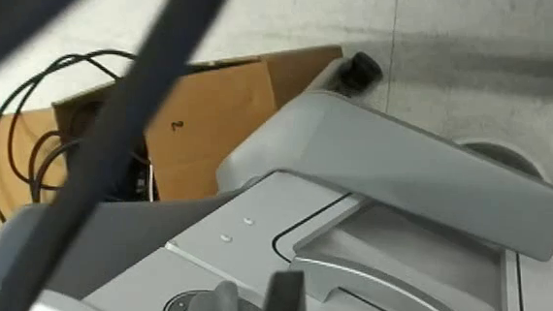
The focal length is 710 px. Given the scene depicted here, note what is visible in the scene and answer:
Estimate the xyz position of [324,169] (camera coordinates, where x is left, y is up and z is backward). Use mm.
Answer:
(-35, -10, -513)

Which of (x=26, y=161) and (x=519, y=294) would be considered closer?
(x=519, y=294)

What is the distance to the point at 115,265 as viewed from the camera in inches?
16.22

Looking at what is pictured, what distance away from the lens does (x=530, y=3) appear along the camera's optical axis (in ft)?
3.467

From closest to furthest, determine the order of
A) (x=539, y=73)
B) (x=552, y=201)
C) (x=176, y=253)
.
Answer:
1. (x=176, y=253)
2. (x=552, y=201)
3. (x=539, y=73)

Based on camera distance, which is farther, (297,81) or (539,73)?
(539,73)

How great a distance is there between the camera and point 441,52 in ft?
3.680

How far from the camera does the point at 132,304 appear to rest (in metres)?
0.337

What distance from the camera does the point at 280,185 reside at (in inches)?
20.43

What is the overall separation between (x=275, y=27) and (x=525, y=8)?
40.9cm

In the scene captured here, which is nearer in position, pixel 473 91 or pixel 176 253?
pixel 176 253

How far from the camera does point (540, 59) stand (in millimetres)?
1064

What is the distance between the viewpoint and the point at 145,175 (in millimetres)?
944

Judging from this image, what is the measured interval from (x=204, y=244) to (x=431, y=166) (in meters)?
0.168

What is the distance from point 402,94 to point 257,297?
0.834 m

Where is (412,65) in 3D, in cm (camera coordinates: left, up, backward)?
(-22.0, 14.5, -114.5)

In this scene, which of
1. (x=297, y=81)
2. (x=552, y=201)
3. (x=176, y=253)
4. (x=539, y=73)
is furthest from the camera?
(x=539, y=73)

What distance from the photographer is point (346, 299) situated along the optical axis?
0.396m

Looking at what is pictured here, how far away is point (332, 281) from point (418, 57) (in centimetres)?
80.9

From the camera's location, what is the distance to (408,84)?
1153mm

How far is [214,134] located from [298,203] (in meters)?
0.411

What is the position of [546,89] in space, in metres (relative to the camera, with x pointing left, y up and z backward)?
(-0.416, 0.103, -1.068)

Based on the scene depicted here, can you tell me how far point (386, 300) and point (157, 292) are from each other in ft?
0.391
